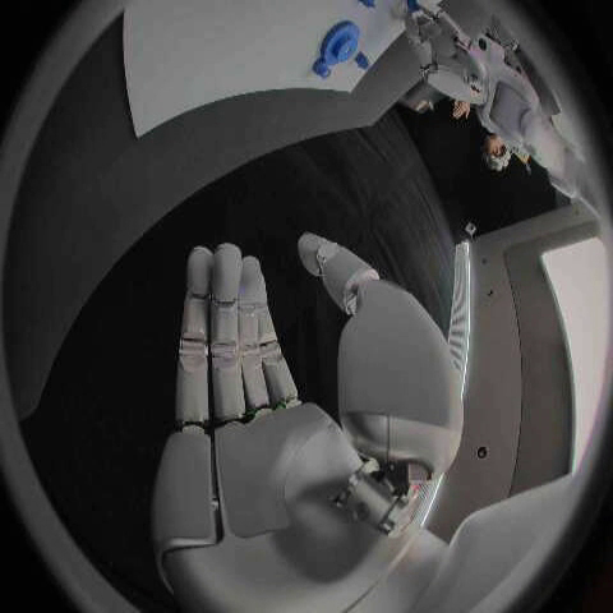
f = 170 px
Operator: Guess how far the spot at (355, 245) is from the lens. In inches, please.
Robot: about 32.1 inches
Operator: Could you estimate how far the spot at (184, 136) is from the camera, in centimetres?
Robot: about 12.7 centimetres
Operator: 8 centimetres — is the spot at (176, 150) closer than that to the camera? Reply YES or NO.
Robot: NO
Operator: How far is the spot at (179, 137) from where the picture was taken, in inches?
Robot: about 4.8 inches
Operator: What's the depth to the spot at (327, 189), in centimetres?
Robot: about 77.8 centimetres
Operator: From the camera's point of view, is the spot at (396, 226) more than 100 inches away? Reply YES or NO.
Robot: NO
